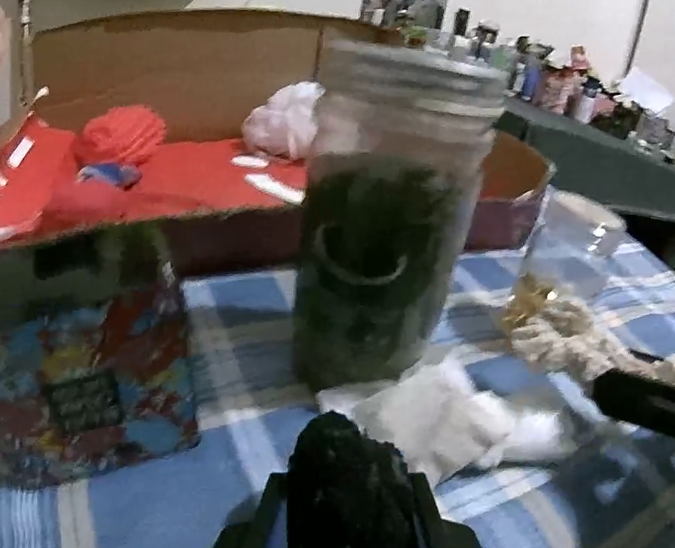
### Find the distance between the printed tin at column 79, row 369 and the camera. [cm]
10.7

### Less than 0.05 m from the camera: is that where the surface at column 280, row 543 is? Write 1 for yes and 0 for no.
0

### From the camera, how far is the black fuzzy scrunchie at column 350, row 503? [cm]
9.0

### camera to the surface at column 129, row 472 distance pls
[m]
0.130

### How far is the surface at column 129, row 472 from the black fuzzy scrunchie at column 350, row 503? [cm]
8.4

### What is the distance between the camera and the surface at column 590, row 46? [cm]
156.0

